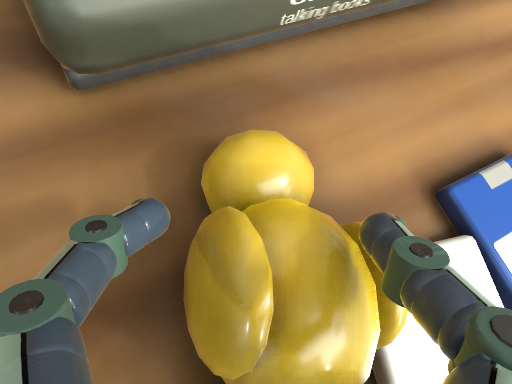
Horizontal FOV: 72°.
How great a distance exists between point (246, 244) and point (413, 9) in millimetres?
192

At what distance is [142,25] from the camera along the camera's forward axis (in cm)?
11.8

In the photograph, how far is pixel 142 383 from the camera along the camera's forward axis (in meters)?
0.11

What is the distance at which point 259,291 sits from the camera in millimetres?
73

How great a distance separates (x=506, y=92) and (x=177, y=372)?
21.3 centimetres

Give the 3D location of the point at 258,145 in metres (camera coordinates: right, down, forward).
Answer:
(0.001, -0.014, 0.110)

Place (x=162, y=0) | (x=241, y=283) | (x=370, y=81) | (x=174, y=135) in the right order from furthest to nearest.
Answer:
(x=370, y=81), (x=174, y=135), (x=162, y=0), (x=241, y=283)

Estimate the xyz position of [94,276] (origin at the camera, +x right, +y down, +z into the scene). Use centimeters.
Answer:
(-3.0, 1.6, 6.7)

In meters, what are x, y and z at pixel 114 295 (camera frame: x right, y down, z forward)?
(-0.046, 0.034, 0.116)

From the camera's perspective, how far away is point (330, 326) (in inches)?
3.23

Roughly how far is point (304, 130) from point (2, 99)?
118 millimetres

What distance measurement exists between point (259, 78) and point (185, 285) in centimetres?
10.2

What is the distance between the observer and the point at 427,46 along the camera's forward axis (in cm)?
19.3

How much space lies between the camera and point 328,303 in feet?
0.27

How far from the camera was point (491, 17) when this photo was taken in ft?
0.71

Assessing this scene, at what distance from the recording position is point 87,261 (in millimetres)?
67

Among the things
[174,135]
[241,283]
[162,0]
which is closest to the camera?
[241,283]

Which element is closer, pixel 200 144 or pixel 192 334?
pixel 192 334

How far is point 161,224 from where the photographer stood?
8.7 centimetres

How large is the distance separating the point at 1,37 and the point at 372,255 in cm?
15.8

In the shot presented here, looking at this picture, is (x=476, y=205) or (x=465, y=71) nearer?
(x=476, y=205)

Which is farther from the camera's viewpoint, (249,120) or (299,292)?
(249,120)

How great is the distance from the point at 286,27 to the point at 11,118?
0.383 ft
